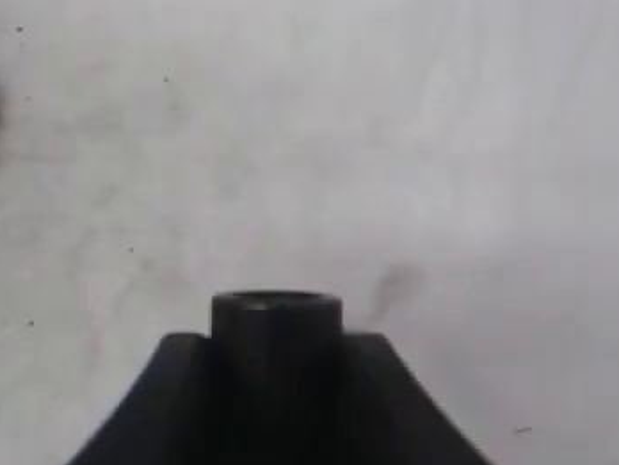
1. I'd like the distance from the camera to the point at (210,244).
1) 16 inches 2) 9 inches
2
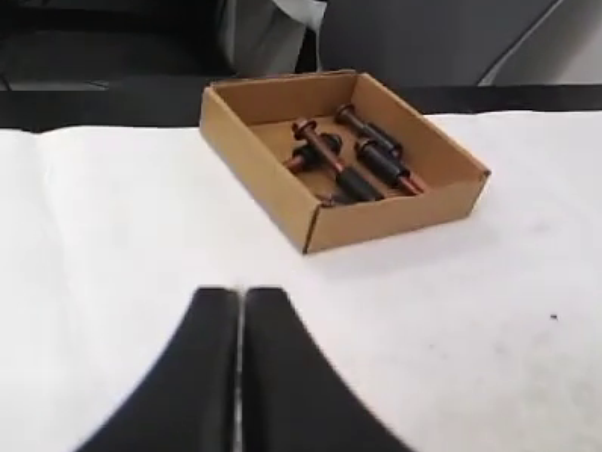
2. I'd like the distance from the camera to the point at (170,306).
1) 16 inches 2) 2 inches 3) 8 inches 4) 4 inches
1
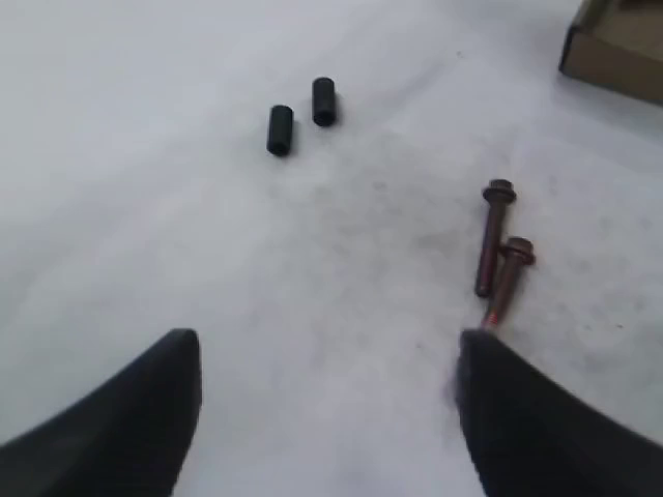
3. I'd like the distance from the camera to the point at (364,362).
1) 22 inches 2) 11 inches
2
